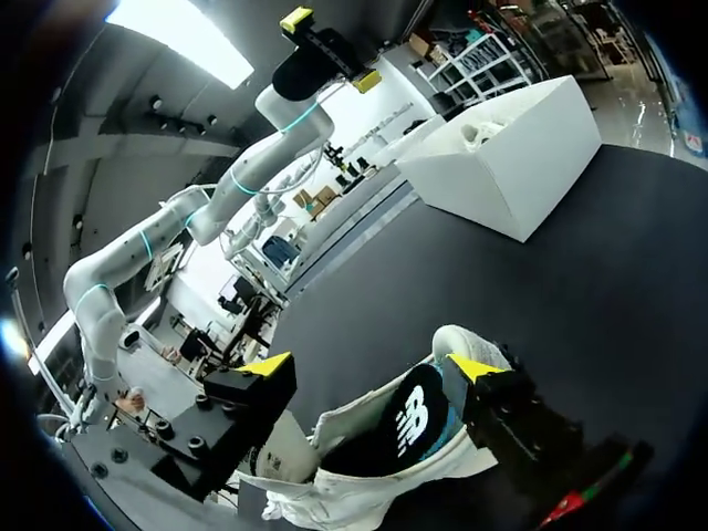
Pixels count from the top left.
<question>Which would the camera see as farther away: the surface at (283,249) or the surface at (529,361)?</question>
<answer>The surface at (283,249).</answer>
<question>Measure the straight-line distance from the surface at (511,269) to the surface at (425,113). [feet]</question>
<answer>15.0 ft.</answer>
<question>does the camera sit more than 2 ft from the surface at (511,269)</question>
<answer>No.</answer>
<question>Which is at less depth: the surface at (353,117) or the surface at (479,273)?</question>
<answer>The surface at (479,273).</answer>
